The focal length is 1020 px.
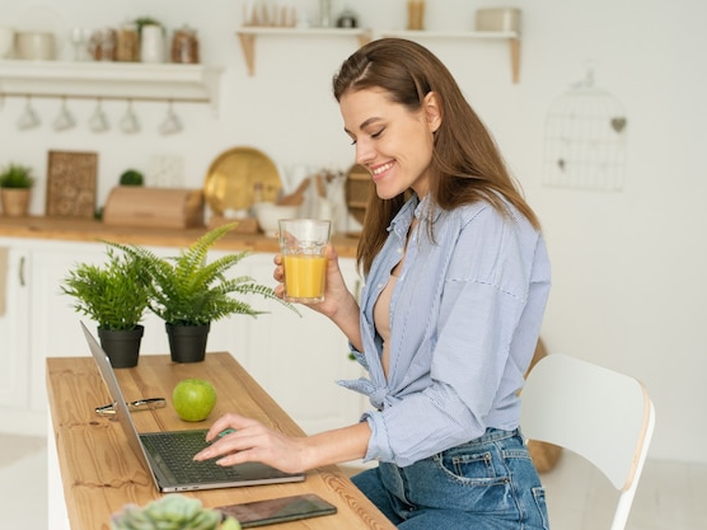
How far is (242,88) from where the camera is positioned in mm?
4748

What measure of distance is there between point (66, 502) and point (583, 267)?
3.35 meters

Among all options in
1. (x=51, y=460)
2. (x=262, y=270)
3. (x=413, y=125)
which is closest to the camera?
(x=413, y=125)

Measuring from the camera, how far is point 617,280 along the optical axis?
4.48 metres

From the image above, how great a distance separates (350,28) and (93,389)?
107 inches

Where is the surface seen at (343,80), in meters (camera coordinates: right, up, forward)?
(-0.02, 0.32, 1.80)

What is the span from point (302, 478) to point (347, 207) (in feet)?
10.5

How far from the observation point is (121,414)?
167 cm

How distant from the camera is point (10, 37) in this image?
4697 mm

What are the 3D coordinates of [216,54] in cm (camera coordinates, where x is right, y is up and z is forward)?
(-64, 98, 476)

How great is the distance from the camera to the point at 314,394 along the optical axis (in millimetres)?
4261

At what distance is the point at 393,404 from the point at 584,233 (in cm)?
299

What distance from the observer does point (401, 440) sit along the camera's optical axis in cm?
156

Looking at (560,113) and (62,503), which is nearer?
(62,503)

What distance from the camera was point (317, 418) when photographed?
429 cm

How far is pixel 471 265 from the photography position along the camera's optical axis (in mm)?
1599

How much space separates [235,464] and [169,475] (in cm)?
10

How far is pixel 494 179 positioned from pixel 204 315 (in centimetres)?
88

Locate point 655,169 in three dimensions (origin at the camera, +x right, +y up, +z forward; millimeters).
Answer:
(1297, 410, 4407)

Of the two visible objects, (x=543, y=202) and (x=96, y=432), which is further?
(x=543, y=202)

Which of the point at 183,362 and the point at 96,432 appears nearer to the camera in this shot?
the point at 96,432

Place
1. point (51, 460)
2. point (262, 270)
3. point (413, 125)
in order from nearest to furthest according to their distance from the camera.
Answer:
point (413, 125)
point (51, 460)
point (262, 270)

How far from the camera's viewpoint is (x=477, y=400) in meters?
1.57
